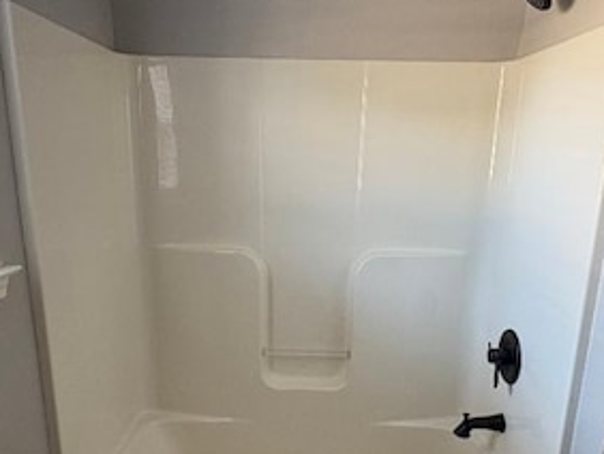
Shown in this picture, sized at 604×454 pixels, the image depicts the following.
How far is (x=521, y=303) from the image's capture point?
1769mm

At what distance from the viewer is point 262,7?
211 cm

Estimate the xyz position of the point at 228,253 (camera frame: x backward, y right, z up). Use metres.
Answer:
(-2.21, -0.29, -0.12)

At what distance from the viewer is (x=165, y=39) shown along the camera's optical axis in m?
2.12

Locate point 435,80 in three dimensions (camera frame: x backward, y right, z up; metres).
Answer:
(-2.13, 0.49, 0.52)

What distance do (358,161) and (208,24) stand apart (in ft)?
2.41

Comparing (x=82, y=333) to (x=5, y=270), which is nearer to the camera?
(x=5, y=270)

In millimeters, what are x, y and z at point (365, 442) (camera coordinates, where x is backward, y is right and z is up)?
(-2219, 264, -902)

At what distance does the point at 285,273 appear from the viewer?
223cm

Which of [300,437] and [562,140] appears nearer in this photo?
[562,140]

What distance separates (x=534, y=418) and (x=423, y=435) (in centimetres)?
67

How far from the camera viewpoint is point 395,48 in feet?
7.01

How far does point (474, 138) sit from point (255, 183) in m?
0.84

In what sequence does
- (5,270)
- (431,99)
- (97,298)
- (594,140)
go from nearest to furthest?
1. (5,270)
2. (594,140)
3. (97,298)
4. (431,99)

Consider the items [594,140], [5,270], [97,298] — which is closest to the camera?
[5,270]

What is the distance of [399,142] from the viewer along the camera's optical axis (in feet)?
7.10

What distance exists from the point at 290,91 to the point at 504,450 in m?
1.48

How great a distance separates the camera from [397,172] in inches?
85.9

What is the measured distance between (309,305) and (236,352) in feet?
1.17

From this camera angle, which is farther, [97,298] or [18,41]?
[97,298]

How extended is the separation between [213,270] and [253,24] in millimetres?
924

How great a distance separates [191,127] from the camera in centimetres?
216

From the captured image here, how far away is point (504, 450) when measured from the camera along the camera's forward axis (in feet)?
5.90
